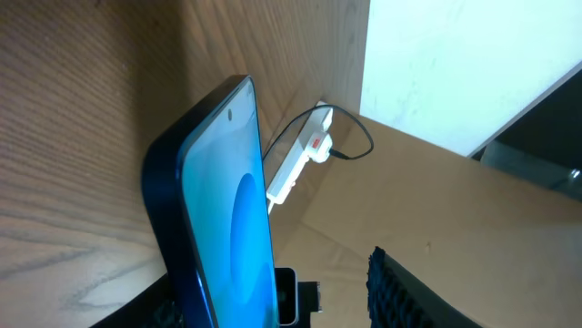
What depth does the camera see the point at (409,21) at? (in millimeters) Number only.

545

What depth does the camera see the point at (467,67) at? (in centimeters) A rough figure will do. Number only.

58

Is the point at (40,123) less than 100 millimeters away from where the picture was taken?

No

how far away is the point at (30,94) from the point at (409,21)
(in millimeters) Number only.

577

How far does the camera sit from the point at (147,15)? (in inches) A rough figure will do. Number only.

7

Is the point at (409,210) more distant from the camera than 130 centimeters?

No

